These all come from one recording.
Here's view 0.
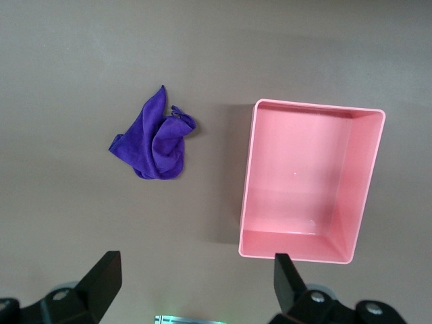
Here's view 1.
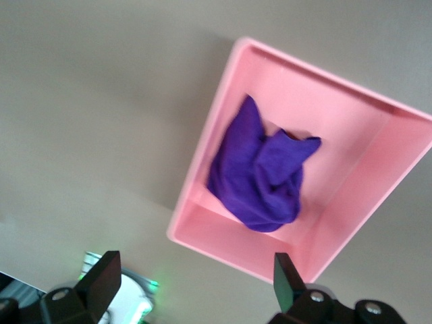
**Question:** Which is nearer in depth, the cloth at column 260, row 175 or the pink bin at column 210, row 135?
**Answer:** The pink bin.

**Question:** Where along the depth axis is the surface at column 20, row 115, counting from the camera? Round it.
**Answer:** Approximately 51 cm.

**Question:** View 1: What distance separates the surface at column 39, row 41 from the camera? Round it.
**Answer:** Approximately 43 cm.

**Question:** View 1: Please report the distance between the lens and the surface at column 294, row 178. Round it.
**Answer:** Approximately 43 cm.

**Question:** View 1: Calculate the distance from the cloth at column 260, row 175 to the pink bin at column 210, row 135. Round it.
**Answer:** Approximately 13 cm.

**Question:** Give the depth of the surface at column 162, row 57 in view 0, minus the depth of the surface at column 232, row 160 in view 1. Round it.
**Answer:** 12 cm.

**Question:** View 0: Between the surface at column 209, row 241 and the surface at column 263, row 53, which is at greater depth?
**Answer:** The surface at column 209, row 241.

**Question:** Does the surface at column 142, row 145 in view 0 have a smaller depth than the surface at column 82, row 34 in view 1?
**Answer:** No.

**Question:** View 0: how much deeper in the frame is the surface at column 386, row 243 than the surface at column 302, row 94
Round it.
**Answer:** Approximately 9 cm.

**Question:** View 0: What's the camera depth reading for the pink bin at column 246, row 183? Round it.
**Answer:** Approximately 53 cm.

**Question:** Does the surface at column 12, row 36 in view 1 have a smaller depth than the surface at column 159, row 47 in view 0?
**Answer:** Yes.

